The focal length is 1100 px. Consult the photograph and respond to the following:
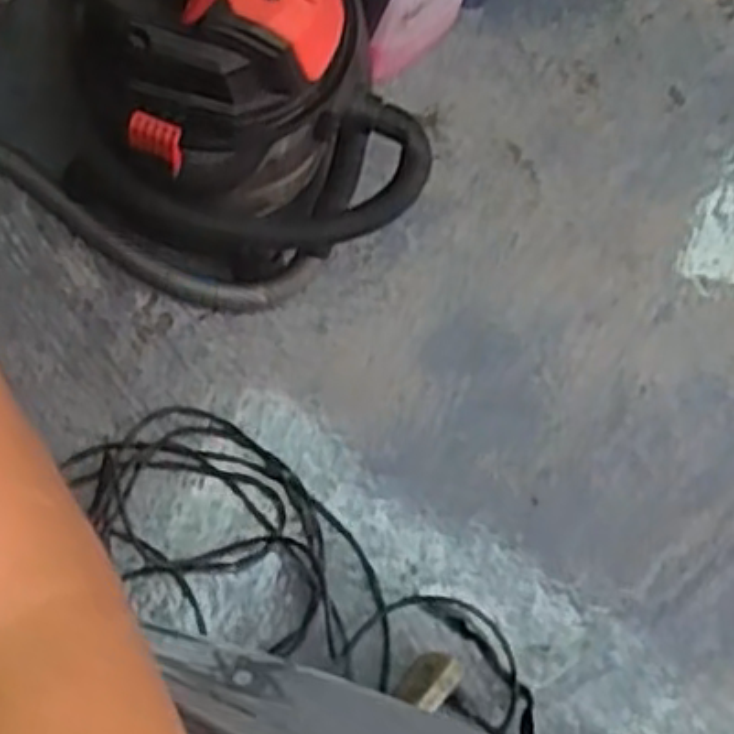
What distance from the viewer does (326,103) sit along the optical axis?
117.2 cm

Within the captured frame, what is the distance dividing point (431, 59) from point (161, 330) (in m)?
0.538

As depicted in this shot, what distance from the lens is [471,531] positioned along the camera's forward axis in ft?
4.614

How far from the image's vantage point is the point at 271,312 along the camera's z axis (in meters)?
1.406

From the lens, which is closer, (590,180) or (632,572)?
(632,572)

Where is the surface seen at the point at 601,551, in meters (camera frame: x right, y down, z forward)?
(0.270, 0.212, 1.413)

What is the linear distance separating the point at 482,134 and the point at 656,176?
0.251 metres

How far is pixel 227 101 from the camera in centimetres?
107.8

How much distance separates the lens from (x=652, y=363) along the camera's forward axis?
148.5 centimetres

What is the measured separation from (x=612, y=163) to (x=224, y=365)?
61.8 cm

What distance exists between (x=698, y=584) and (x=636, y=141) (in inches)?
23.64

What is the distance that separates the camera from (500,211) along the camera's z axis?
154.2 cm

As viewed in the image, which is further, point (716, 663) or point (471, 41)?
point (471, 41)

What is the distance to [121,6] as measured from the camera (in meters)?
1.034

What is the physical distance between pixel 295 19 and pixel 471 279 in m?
0.519

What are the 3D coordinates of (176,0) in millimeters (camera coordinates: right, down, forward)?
(-181, -352, 1018)

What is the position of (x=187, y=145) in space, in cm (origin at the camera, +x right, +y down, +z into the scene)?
(-18.7, -23.1, 112.8)

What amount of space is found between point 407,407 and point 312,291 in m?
0.186

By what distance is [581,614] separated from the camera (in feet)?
4.593

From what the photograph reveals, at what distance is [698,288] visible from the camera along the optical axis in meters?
1.553
